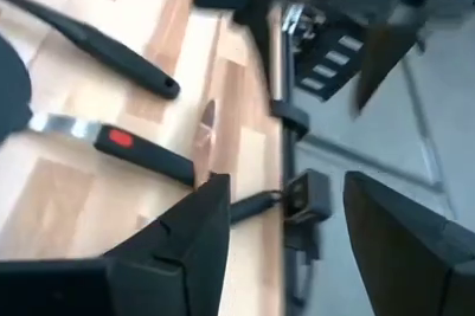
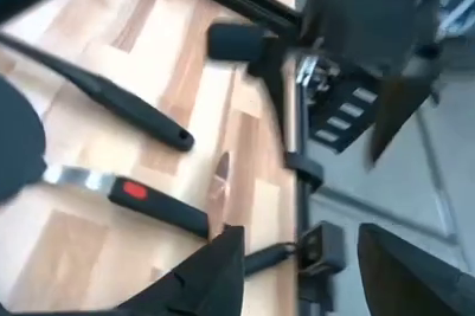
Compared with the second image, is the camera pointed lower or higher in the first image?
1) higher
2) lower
2

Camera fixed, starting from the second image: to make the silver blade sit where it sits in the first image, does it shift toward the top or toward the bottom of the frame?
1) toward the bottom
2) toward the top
2

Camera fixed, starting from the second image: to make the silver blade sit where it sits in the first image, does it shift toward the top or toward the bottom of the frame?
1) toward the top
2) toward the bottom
1

